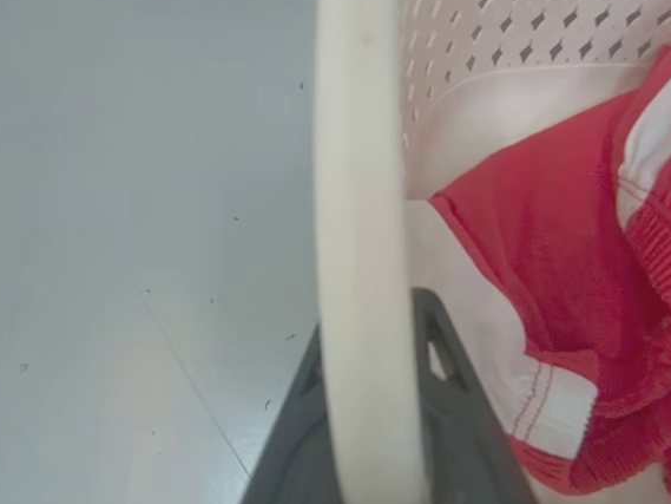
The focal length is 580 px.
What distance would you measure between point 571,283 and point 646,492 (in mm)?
85

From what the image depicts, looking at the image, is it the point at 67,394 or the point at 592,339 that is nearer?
the point at 592,339

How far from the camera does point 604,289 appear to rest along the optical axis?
0.556 ft

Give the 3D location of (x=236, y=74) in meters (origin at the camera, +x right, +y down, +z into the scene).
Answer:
(-0.038, -0.069, 0.222)

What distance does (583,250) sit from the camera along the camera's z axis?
0.17 m

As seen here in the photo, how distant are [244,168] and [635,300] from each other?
0.469ft

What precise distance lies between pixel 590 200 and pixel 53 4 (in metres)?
0.21

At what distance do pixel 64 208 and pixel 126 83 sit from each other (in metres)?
0.05

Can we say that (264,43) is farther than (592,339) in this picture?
Yes

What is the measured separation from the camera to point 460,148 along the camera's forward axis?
0.21 metres

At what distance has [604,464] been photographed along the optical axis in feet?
0.55

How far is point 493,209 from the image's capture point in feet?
0.59

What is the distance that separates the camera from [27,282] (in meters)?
0.22

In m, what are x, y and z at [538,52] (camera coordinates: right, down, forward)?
(0.073, -0.072, 0.197)

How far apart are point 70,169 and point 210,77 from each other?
0.06 metres

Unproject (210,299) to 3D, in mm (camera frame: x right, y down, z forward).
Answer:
(-45, 17, 217)

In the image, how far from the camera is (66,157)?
22.4 cm

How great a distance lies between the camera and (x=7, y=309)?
8.63 inches

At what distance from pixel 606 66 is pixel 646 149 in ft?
0.18

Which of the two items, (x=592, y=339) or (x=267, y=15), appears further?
(x=267, y=15)

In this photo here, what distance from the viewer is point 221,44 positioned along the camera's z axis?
0.22 m
